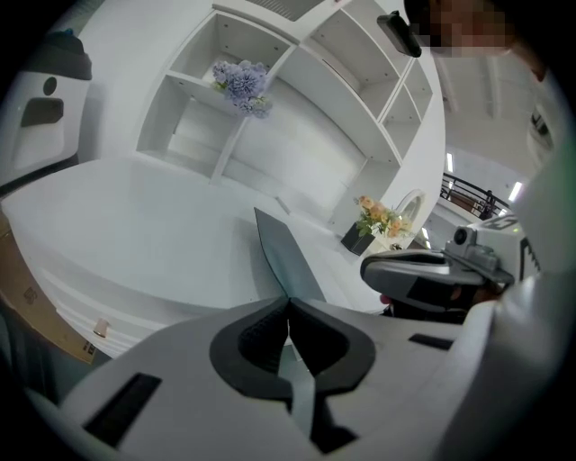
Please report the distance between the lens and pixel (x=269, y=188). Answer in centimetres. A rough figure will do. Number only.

66

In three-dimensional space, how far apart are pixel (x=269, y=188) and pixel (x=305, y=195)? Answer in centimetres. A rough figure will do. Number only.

22

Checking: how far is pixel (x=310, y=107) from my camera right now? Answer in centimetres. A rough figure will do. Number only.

51

